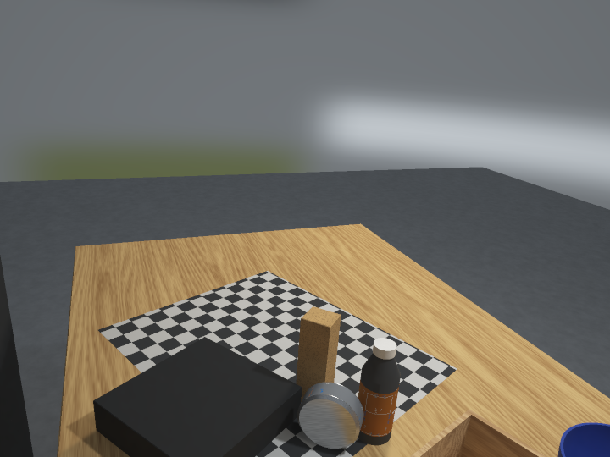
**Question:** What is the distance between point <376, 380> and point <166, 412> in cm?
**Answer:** 27

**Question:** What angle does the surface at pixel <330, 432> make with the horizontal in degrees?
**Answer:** 90

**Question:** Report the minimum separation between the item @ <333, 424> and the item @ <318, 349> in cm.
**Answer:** 2

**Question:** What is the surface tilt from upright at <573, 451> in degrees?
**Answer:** 18

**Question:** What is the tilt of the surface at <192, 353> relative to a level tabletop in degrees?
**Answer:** 0

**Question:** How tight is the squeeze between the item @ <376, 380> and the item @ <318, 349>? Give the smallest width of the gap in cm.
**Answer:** 5

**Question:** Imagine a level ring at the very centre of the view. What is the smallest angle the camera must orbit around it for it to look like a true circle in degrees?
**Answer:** 70

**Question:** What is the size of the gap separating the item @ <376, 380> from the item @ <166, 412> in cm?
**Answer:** 8

